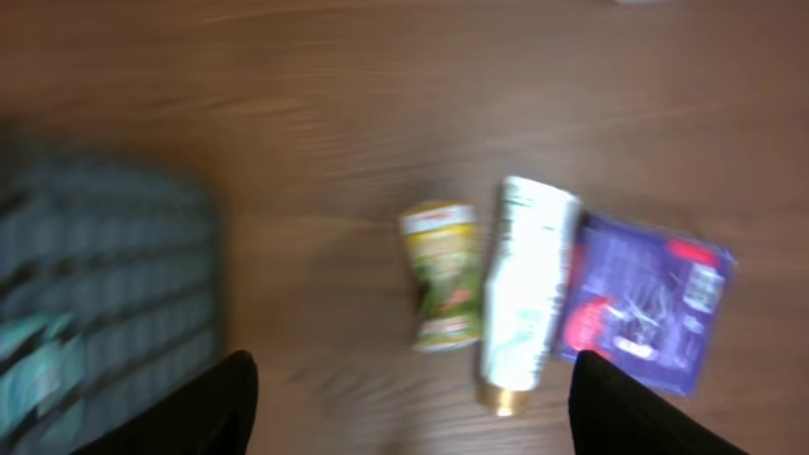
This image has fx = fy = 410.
Q: Gust hitting the purple pack at [650, 276] on its centre-facing side: would it move right or left in the photo?
A: right
Q: Because of the barcode at [703, 288], which side of the frame is the safe lane, left or right?
A: left
Q: In a mirrored, selfie-style preview of this shot, which way from the purple pack at [650, 276] is the green packet at [439, 231]: left or right?
A: right
Q: Gust hitting the white tube at [526, 282] on its outward-facing side: would it move left or right in the photo?
A: left
